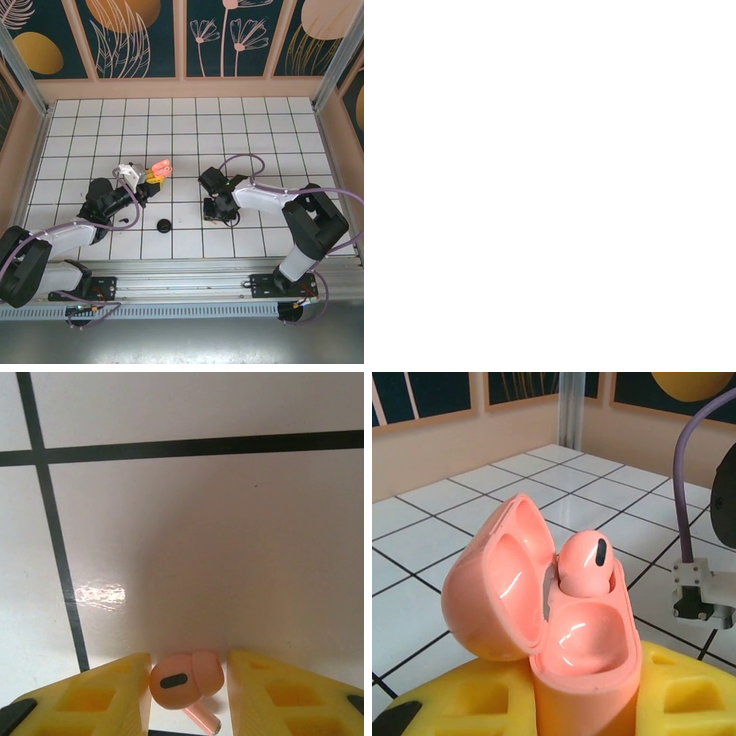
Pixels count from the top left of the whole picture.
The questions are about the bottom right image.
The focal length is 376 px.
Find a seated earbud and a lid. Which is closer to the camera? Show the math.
Seated earbud: at (583, 564), depth ≈ 9.5 cm
Lid: at (496, 590), depth ≈ 6.5 cm
Comparison: 6.5 < 9.5
Answer: lid
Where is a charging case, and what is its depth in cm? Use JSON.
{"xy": [577, 648], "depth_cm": 7.7}
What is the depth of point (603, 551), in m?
0.101
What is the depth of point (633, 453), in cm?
82.8
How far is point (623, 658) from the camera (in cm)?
7.2
